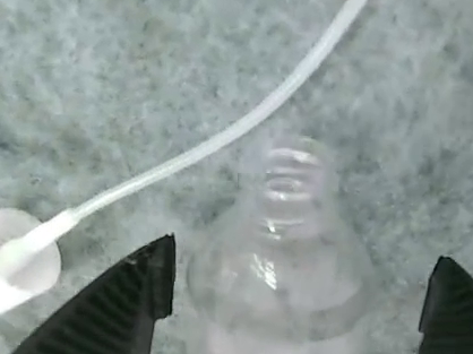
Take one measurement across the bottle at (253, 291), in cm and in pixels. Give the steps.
Actual size ≈ 5.1 cm
Edges: (189, 291), (369, 291)
Size in the image = 369 - 189 = 180 px
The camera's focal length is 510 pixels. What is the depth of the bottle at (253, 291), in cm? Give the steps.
Depth = focal length · actual size / size in the image = 510 · 5.1 / 180 = 14.4 cm
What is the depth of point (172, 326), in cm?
15.3
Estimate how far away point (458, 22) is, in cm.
11.6
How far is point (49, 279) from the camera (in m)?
0.133
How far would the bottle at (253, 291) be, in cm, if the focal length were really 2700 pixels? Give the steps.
Depth = focal length · actual size / size in the image = 2700 · 5.1 / 180 = 76.5 cm
